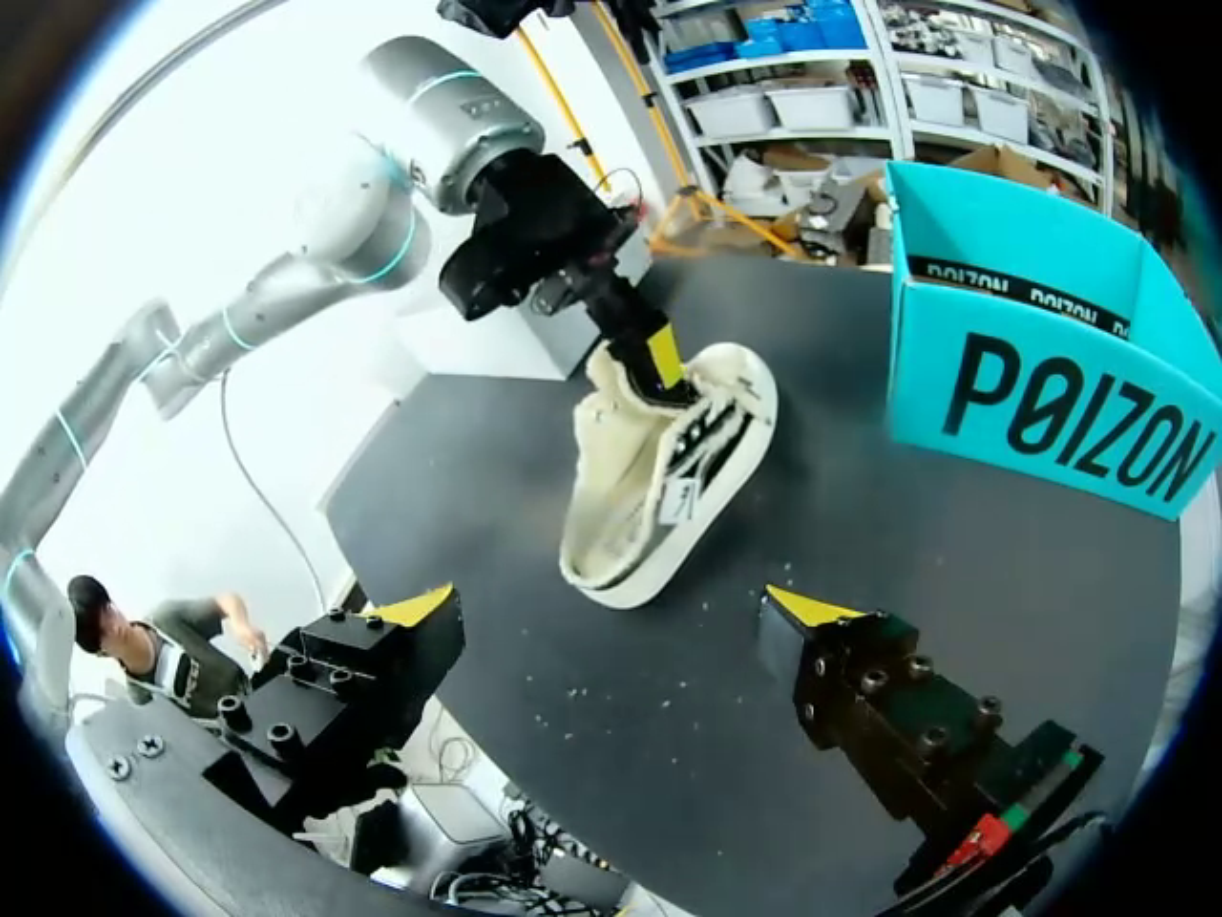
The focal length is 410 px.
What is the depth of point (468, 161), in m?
0.194
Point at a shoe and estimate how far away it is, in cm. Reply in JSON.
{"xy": [659, 478], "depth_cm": 26.0}
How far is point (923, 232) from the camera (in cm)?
31.9
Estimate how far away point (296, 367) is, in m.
1.142
